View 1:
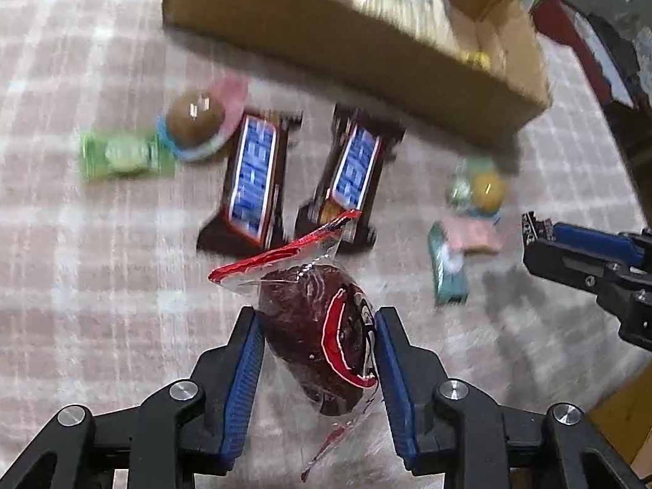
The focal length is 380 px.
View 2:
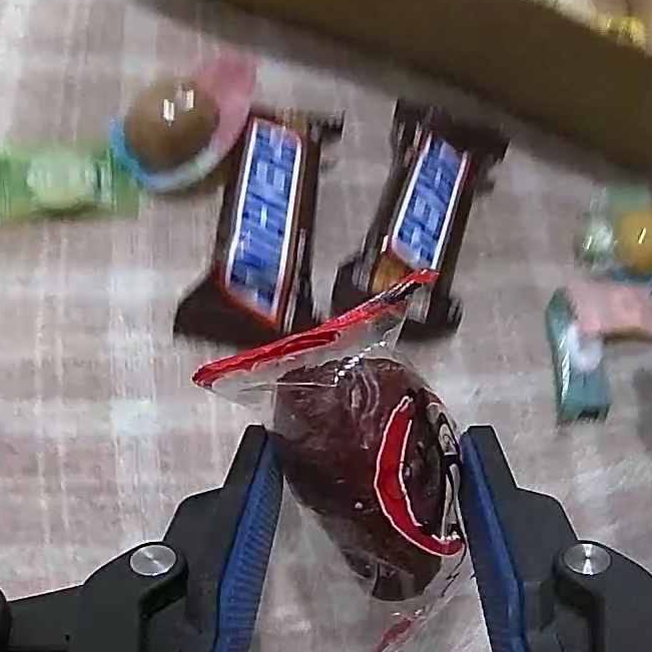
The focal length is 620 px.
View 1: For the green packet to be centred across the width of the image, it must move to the right.
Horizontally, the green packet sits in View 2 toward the left.
